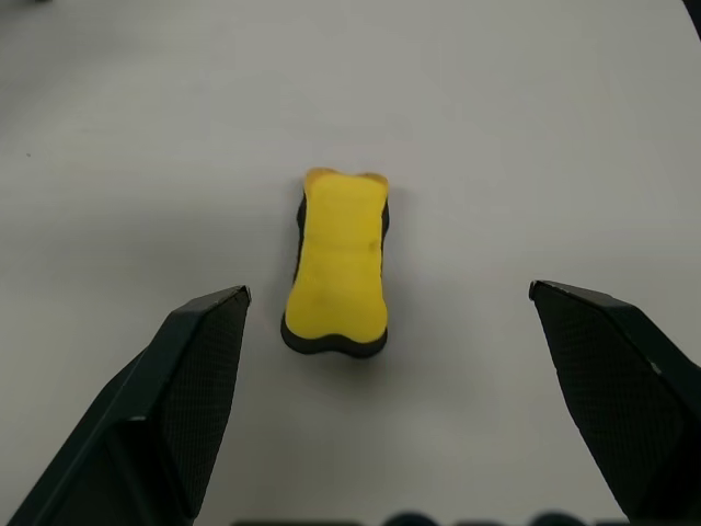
Checking: how far is point [413, 462] from my camera right now?
144 mm
In this picture, how far from the camera is point [624, 321]?
73 mm
Let me know the depth of point [435, 316].
173 mm
What's the distance to point [388, 235] from the camera position?
190 mm
How far from the camera would you say point [229, 186] is?
195 mm
please estimate depth for point [349, 313]
153 mm
What depth does the camera see point [173, 347] at?
69 mm
Estimate the true distance between point [229, 186] and point [624, 321].
164 mm
